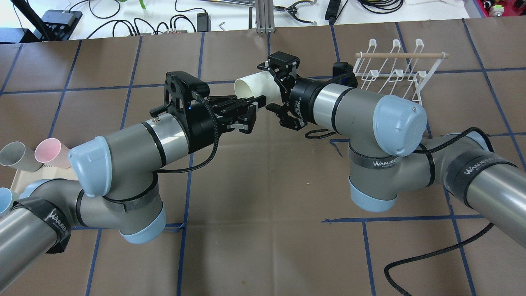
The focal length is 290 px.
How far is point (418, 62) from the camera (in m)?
0.982
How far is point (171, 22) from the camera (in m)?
1.179
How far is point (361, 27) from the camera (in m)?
1.055
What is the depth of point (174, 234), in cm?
78.8
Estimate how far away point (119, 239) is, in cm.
79.4
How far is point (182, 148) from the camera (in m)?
0.442
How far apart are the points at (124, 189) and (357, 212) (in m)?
0.602
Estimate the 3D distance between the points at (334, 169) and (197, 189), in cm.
40.4
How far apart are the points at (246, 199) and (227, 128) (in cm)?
36.8
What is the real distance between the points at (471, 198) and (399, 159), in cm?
10.1
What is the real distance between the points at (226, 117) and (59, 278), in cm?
67.5
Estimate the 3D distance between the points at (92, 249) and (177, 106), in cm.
58.6
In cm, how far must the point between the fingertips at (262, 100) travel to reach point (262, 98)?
1.1
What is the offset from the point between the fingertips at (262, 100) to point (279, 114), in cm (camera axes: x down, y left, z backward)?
2.5, -3.5, -2.6
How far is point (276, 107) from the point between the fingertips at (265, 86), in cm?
5.1
